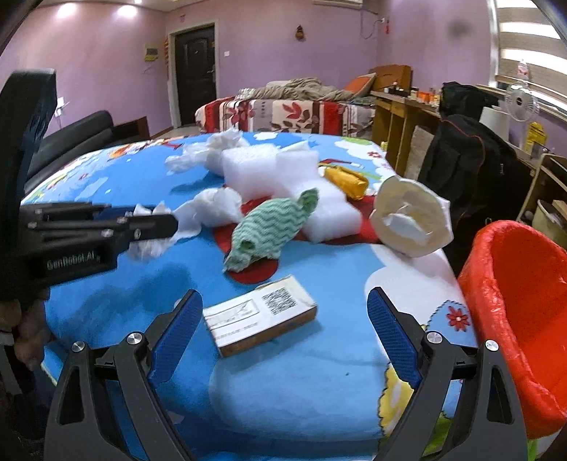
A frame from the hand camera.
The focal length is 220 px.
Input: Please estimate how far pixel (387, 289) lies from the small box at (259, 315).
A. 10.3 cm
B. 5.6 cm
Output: A
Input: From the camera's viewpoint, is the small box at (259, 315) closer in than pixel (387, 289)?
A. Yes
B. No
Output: A
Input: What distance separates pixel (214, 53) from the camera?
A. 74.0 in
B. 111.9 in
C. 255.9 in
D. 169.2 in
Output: B
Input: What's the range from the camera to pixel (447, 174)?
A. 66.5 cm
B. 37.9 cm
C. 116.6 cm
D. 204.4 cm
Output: A
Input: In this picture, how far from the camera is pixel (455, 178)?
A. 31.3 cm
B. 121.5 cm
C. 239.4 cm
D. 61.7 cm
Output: D
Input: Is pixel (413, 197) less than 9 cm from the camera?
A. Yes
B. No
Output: B
